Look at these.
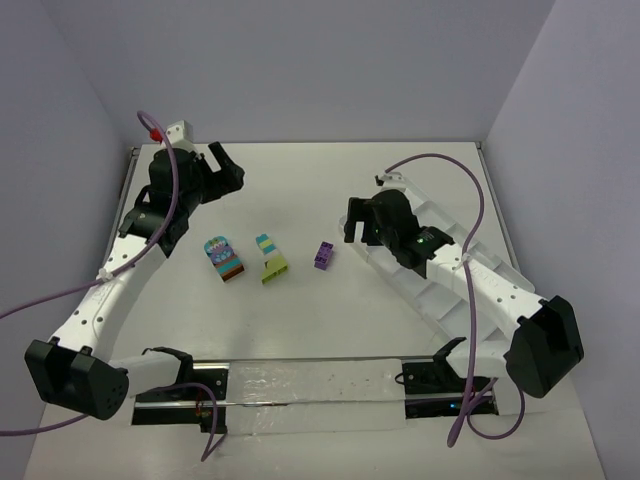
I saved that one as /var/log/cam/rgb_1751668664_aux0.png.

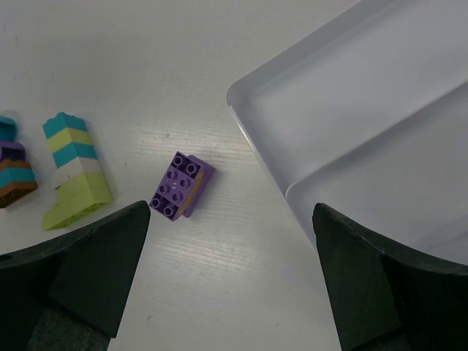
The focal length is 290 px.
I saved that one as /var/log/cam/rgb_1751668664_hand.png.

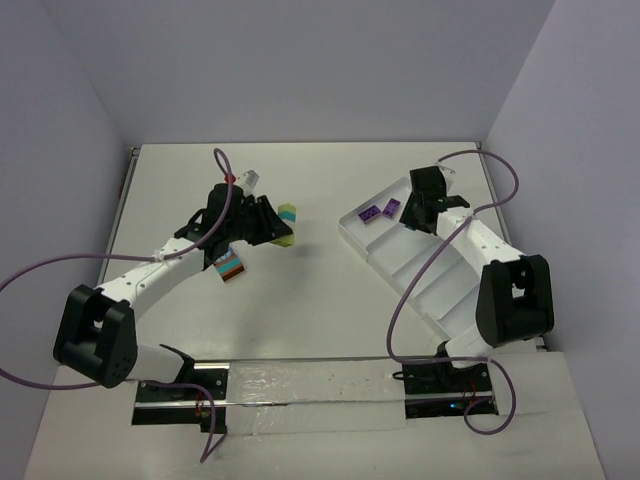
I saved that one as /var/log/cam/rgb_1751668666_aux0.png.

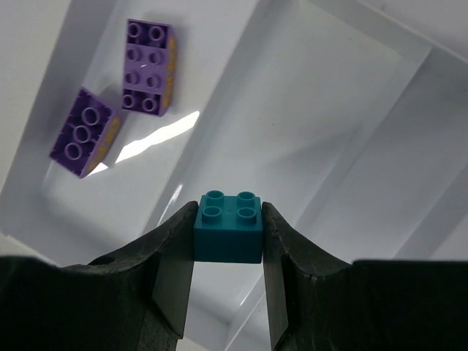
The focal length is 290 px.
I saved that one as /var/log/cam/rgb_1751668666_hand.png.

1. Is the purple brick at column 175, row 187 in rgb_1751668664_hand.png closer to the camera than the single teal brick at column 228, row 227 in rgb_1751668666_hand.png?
no
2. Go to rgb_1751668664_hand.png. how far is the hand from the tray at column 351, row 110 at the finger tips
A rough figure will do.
19 cm
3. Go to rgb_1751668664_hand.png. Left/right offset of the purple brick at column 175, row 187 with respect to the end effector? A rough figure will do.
left: 6 cm
